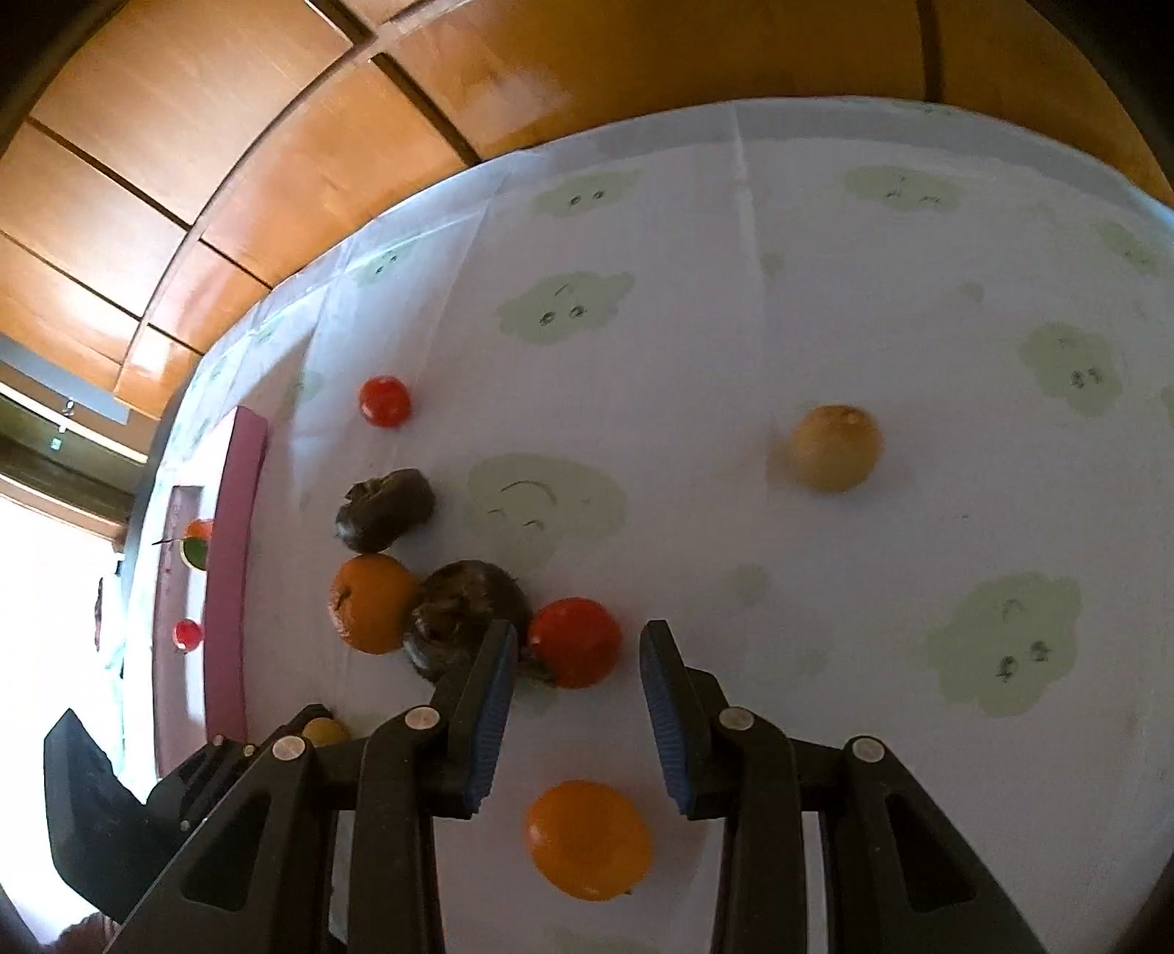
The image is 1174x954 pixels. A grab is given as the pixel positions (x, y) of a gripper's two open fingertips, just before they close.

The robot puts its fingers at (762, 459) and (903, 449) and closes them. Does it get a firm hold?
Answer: Yes

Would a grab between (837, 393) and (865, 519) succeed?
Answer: Yes

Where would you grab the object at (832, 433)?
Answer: [[761, 430], [905, 482]]

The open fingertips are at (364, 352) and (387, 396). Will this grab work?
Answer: No

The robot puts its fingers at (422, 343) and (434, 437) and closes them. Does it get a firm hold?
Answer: No

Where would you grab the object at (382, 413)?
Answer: [[392, 365], [394, 462]]

